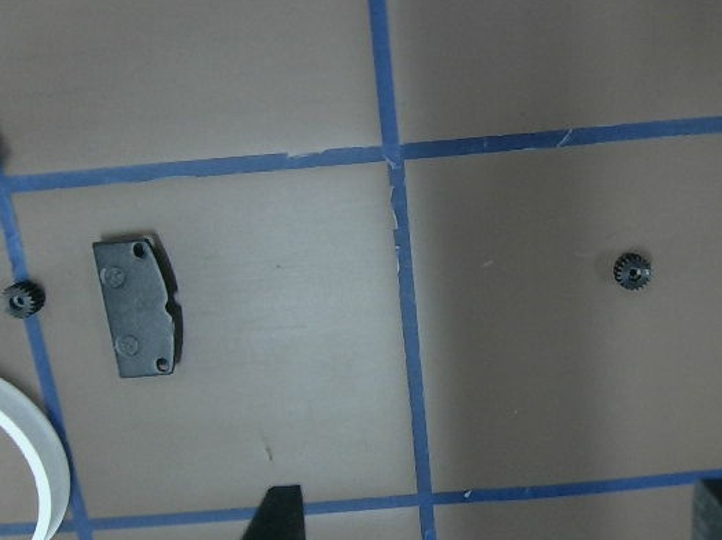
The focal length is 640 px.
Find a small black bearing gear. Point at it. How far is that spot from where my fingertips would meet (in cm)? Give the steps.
Where the fingertips would meet: at (493, 496), depth ≈ 16.0 cm
Small black bearing gear: at (22, 298), depth ≈ 39.7 cm
Forward = object depth − fingertip depth = 39.7 − 16.0 = 23.7 cm
Right of the fingertips ≈ -27.5 cm
Down from the fingertips ≈ -3.8 cm
Straight-line distance = √(forward² + right² + down²) = √(23.7² + (-27.5)² + (-3.8)²) = 36.5 cm
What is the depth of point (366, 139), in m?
0.380
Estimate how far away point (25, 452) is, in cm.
40.3
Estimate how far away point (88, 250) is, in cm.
39.6
